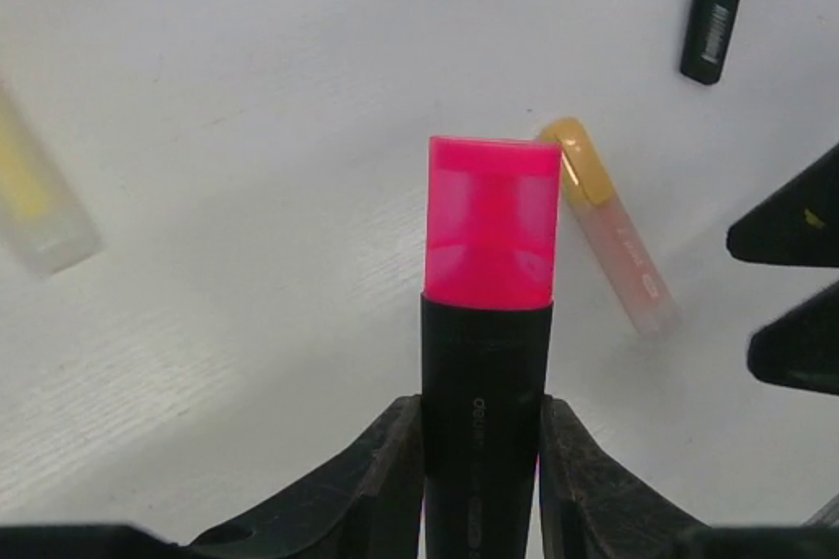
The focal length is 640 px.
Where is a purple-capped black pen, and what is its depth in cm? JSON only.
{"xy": [716, 13], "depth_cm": 34.0}
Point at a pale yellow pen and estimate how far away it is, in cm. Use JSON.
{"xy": [31, 184], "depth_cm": 24.0}
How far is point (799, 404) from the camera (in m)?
0.355
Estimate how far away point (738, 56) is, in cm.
36.0
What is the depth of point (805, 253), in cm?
22.7
